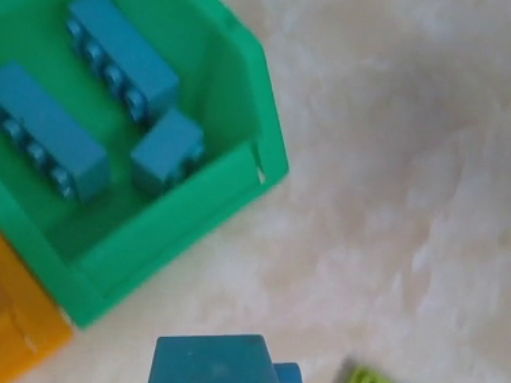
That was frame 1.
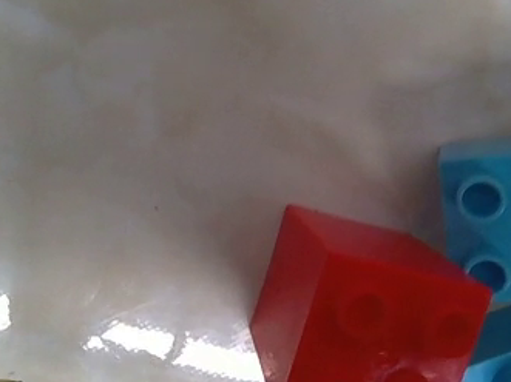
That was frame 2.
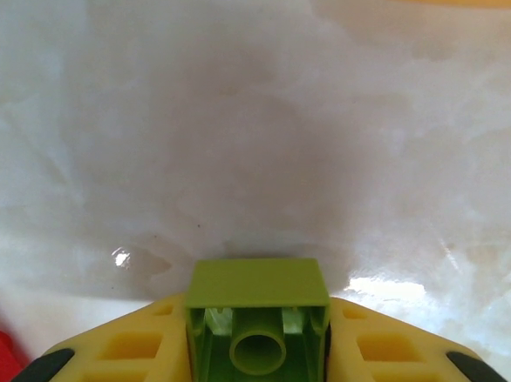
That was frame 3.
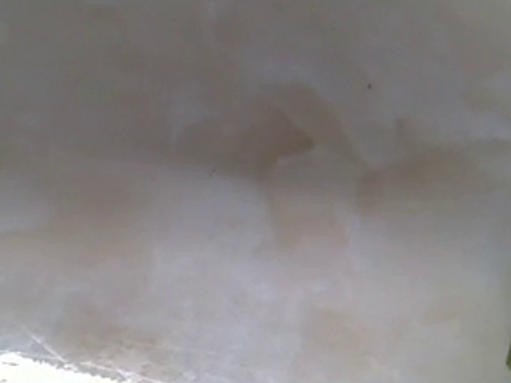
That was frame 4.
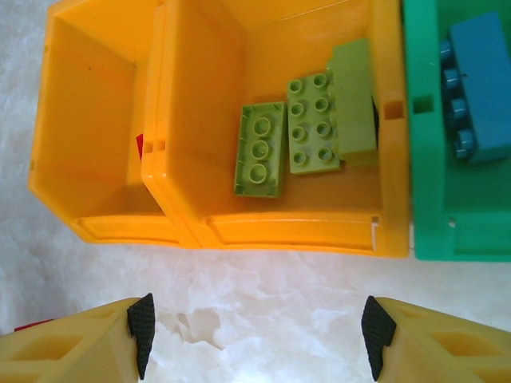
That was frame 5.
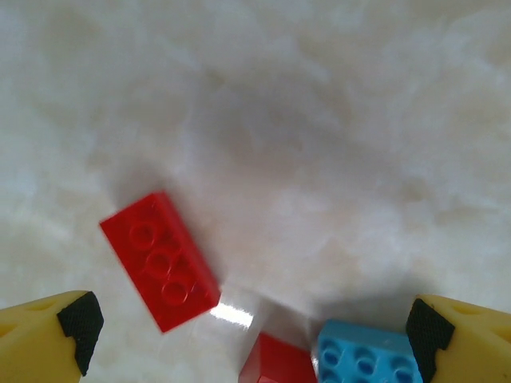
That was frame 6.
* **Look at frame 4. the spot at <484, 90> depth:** 0.13 m
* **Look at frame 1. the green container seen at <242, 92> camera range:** 0.23 m
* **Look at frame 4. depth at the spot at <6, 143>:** 0.12 m
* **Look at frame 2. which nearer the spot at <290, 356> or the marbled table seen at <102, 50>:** the spot at <290, 356>
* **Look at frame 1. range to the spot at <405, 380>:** 0.26 m
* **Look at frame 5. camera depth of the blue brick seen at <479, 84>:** 0.14 m
